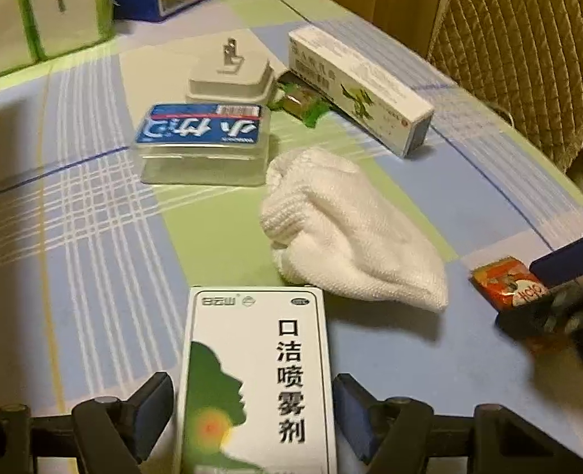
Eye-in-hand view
Operator: how far away is the spot at 131,290 from the camera in this shot
Robot: Relative to the camera, the spot at 131,290 sits at a depth of 203 mm.
Operator: how far between the white plug at 229,80 and the throat spray box at 257,389
Robot: Taking depth into account, the white plug at 229,80 and the throat spray box at 257,389 are 231 mm apart.
Operator: Is it the bench at 86,260 or the white plug at 229,80 that's closer to the camera?
Robot: Between the bench at 86,260 and the white plug at 229,80, the lens is nearest to the bench.
Operator: Tell me the distance between the camera and the throat spray box at 257,389.
Robot: Relative to the camera, the throat spray box at 257,389 sits at a depth of 141 mm.
Operator: Which is farther away in this picture, the spot at 566,34 or the spot at 235,458?
Robot: Comparing how far the spot at 566,34 and the spot at 235,458 are from the camera, the farther is the spot at 566,34.
